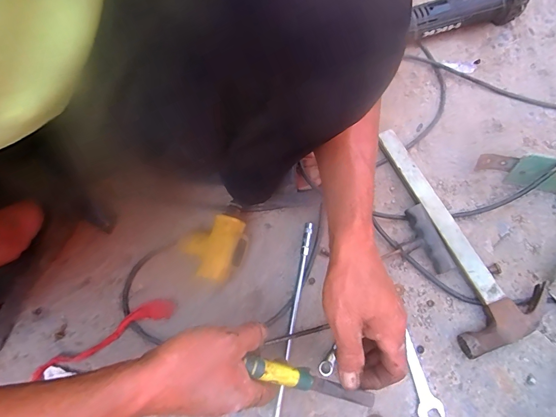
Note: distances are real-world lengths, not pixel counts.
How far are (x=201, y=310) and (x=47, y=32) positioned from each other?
37.2cm

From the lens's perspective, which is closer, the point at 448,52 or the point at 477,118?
the point at 477,118

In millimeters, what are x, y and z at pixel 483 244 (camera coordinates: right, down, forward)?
(286, 50, 475)

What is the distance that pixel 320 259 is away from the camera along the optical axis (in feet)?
1.599

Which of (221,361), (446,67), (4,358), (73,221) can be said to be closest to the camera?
(221,361)

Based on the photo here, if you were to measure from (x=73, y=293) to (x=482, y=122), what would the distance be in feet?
2.225

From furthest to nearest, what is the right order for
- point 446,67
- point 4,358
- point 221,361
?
point 446,67 > point 4,358 > point 221,361

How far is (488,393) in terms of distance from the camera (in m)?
0.392

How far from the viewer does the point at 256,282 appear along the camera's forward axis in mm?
483

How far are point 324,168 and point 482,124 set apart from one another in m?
0.367

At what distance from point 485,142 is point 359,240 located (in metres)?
0.365

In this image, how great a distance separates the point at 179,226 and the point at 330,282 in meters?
0.289

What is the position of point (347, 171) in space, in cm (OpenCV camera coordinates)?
(6.8, -3.6, 34.0)

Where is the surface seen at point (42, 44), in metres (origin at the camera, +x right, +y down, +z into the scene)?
(-0.110, -0.076, 0.172)

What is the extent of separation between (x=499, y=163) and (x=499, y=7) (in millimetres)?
320

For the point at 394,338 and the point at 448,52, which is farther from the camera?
the point at 448,52

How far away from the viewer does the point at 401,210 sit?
50.8 centimetres

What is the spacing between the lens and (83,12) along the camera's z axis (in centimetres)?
16.6

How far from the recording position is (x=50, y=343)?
476 mm

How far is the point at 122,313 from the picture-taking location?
0.484 m

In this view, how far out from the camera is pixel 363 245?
1.086 ft

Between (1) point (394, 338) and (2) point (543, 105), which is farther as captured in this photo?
(2) point (543, 105)

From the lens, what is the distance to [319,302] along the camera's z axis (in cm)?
45.9
